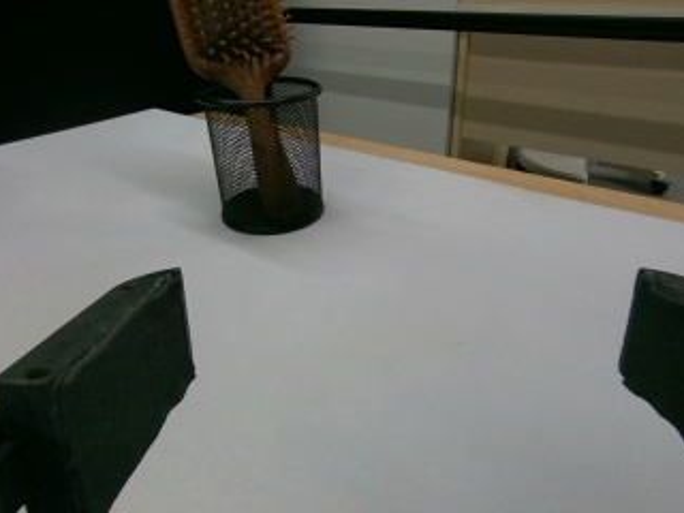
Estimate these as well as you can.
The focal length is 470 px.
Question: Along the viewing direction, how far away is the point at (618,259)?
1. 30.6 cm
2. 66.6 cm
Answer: 1

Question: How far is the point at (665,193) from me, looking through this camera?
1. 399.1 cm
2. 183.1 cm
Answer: 2

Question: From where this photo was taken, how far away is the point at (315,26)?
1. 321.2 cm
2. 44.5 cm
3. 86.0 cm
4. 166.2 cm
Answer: 4

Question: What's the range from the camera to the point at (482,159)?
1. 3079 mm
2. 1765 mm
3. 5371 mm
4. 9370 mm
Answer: 2

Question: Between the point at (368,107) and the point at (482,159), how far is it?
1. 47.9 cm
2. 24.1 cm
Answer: 1

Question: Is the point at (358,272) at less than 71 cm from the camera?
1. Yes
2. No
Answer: 1

